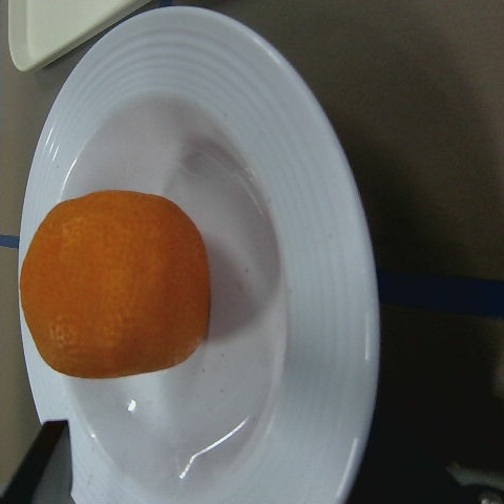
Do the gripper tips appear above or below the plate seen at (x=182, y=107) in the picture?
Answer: Below.
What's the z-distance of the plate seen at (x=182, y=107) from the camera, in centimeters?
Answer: About 17.9 cm.
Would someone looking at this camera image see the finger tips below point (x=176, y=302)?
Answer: Yes.
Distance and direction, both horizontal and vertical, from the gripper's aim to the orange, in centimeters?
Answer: 3.3 cm to the left / 4.6 cm up.
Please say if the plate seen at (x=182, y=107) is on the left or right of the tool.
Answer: Left.
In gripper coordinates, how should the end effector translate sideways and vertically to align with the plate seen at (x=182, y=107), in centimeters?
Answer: 1.2 cm to the left / 11.0 cm up.
